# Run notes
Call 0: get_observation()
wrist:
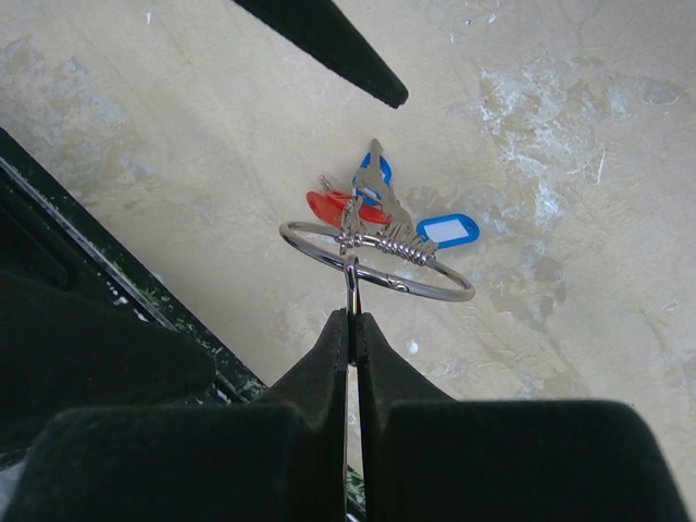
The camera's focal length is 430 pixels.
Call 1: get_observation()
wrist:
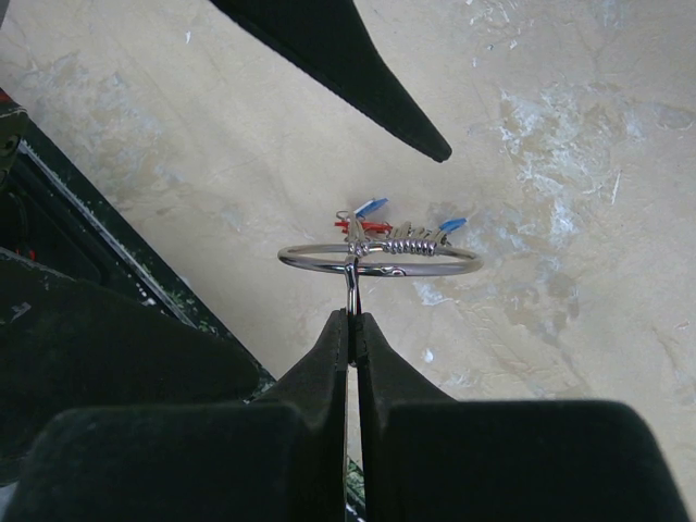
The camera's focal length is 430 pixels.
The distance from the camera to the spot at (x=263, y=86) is 31.0 centimetres.
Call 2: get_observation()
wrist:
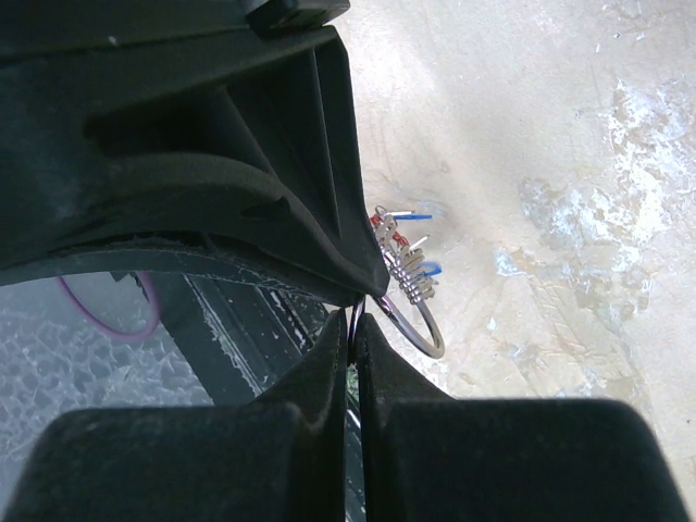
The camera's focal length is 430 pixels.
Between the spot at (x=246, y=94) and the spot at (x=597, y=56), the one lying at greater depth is the spot at (x=597, y=56).
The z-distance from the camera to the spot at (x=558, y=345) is 32.3 centimetres.
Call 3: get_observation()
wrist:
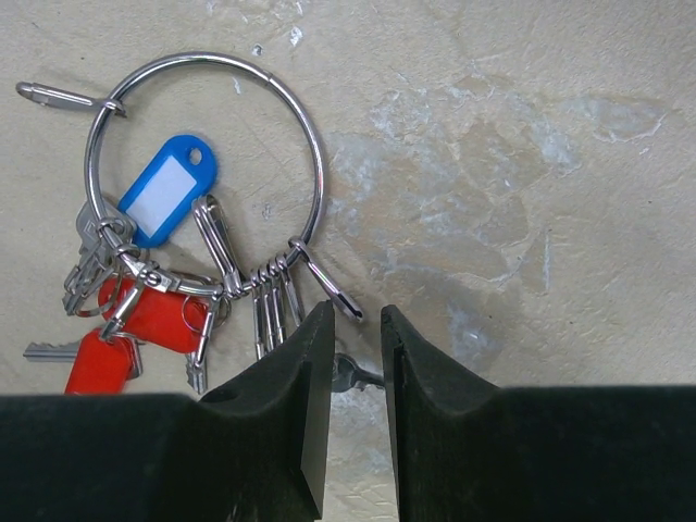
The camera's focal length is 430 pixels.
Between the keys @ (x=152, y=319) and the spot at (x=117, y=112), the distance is 7.6 centimetres.
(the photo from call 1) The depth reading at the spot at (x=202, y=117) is 32.3 centimetres.
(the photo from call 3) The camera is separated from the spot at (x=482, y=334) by 15.9 centimetres.
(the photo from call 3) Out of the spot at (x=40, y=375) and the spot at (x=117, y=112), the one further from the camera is the spot at (x=40, y=375).
